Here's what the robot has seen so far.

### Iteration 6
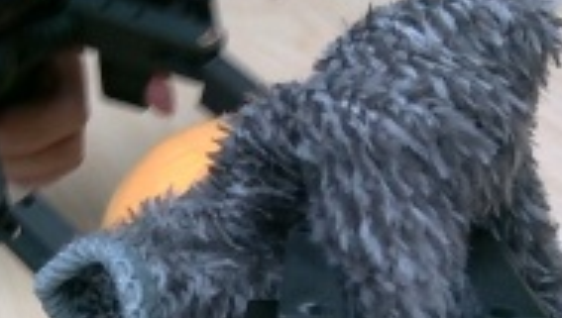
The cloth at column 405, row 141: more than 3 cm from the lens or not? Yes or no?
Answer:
yes
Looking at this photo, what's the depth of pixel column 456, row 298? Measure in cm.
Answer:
7.7
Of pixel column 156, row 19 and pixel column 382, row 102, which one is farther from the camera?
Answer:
pixel column 156, row 19

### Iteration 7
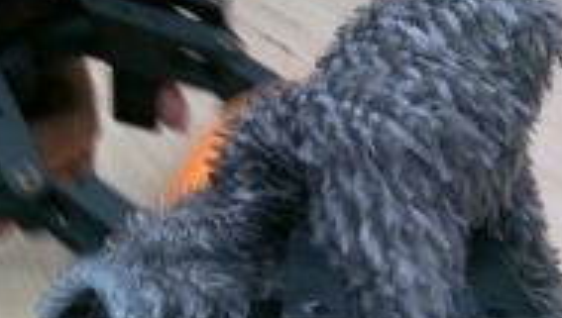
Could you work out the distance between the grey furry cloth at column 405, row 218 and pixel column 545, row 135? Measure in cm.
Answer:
27.9
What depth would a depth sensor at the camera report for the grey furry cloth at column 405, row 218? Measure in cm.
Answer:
8.0

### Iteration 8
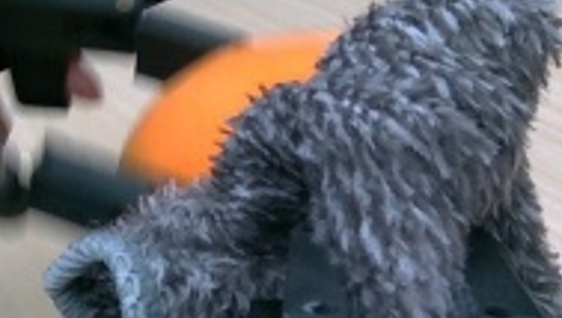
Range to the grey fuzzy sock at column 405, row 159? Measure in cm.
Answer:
8.2
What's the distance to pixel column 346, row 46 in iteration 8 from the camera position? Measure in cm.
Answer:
9.6
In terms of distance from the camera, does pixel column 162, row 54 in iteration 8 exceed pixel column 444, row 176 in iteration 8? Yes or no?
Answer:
yes
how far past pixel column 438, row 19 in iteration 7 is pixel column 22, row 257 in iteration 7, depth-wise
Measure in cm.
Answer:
24.2
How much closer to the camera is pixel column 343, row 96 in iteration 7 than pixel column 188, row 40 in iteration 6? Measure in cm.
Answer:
11.8
